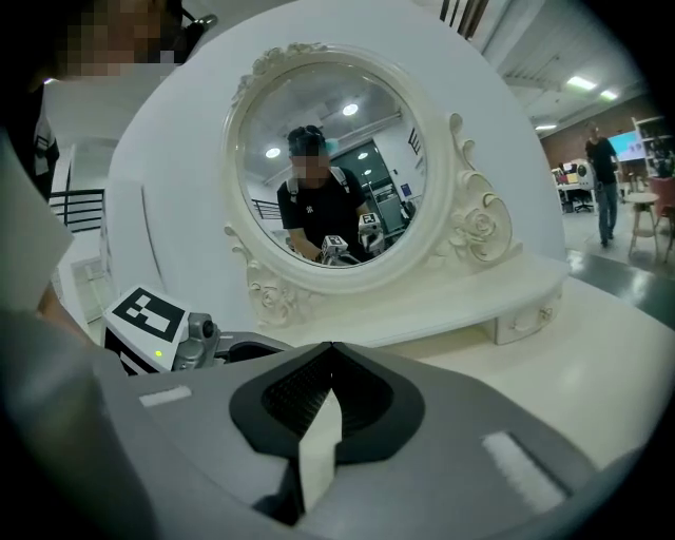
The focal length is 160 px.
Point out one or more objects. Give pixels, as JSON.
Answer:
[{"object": "round mirror", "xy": [327, 178]}]

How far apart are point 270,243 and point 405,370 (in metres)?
0.380

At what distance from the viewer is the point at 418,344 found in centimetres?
29.0

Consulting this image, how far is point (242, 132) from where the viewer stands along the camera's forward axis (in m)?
0.325

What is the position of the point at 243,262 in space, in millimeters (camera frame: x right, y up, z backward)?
(-260, 11, -412)

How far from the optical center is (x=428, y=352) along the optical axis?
25.8 centimetres

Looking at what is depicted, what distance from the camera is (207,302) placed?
0.528m

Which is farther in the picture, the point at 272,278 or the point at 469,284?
the point at 272,278

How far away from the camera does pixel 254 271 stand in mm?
393

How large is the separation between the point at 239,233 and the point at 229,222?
49 millimetres

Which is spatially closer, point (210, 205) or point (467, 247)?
point (467, 247)

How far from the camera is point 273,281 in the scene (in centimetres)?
38.8

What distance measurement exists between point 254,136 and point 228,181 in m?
0.144

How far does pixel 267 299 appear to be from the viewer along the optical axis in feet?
1.266

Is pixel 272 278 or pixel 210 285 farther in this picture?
pixel 210 285

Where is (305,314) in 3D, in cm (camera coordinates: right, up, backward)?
(-7.7, -12.3, -38.9)

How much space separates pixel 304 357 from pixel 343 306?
280mm

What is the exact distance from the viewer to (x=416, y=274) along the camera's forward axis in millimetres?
301
